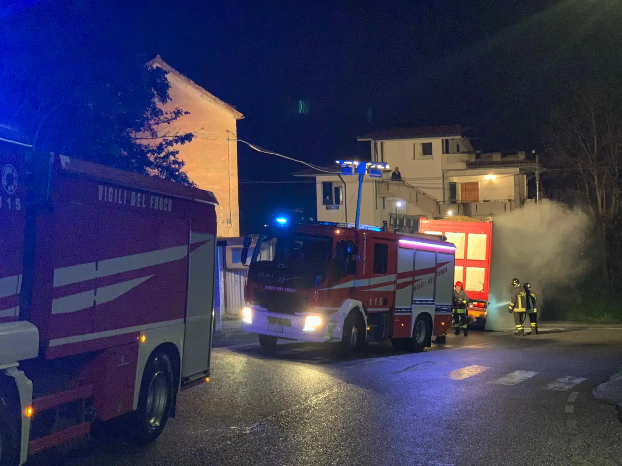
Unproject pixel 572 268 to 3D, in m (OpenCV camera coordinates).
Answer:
(15.26, 2.05, 40.81)

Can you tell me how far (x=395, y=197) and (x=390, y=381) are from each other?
3444 cm

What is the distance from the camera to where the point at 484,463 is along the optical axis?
6.65 m

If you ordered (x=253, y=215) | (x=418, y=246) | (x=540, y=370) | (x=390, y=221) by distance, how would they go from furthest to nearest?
(x=253, y=215)
(x=390, y=221)
(x=418, y=246)
(x=540, y=370)

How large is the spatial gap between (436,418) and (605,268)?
36.4 m

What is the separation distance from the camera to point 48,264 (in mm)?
5559

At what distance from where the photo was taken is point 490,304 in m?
24.0

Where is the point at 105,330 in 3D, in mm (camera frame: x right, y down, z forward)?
(-1855, 878, 6305)

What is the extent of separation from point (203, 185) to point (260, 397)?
24521mm

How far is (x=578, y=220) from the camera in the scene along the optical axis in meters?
44.4

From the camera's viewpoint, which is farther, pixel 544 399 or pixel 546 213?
pixel 546 213

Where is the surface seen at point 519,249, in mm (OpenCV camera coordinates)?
(8701, 674, 29234)

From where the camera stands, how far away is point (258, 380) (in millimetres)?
10867

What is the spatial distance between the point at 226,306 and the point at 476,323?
8147 millimetres

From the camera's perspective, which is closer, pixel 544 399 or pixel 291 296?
pixel 544 399

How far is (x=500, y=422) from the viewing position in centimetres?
848

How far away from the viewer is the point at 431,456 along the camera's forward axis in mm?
6816

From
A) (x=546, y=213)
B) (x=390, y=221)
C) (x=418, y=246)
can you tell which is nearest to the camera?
(x=418, y=246)

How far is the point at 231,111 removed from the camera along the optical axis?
33.8m

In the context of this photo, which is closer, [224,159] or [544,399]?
[544,399]

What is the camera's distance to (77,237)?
5.90 metres

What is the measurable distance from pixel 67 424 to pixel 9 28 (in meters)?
9.47

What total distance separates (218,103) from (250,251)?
1395 cm
